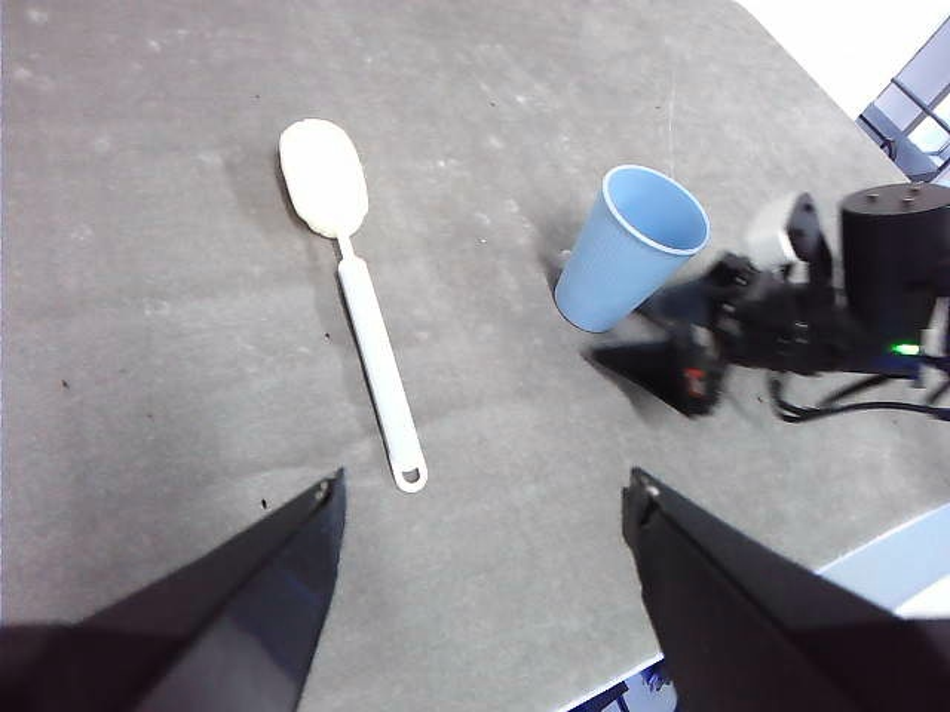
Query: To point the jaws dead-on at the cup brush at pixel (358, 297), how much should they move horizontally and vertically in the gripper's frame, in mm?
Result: Left by 83 millimeters / down by 45 millimeters.
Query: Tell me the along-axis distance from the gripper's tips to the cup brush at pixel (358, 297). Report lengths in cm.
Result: Around 30.8 centimeters.
